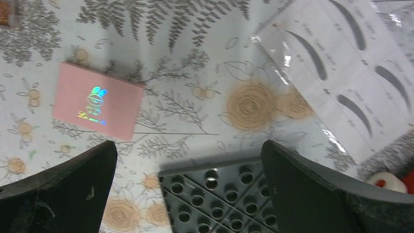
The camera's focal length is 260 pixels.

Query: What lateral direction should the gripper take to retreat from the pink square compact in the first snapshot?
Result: right
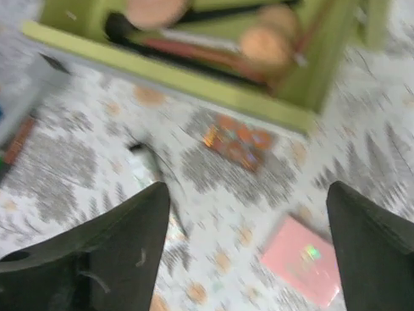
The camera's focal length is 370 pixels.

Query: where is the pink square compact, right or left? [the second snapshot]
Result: right
